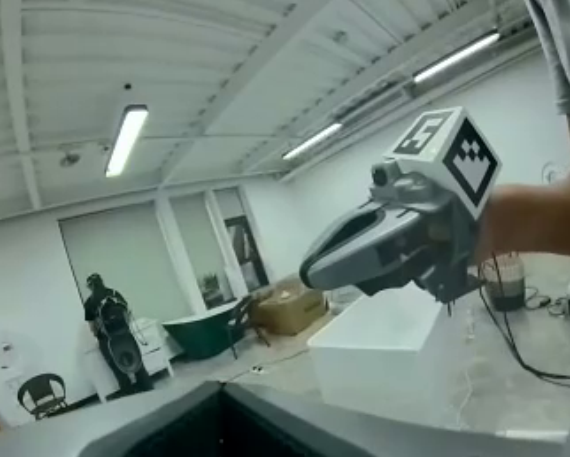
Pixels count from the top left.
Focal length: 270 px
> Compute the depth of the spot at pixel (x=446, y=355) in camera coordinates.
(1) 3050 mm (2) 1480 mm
2
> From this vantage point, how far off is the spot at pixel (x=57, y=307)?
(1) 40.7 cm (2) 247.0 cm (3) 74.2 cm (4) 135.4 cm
2
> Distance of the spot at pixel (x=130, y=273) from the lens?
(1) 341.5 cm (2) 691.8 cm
1
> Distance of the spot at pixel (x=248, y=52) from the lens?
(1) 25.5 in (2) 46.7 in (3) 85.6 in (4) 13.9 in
3
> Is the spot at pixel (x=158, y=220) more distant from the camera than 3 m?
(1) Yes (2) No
1
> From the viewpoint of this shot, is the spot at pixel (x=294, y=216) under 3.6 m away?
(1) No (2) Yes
1
